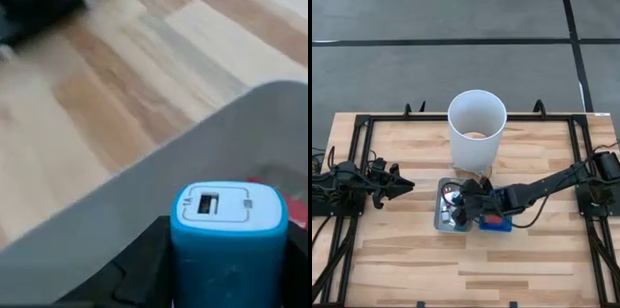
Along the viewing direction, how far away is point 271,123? 194 millimetres
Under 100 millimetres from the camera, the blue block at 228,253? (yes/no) Yes
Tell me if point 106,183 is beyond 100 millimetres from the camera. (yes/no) Yes
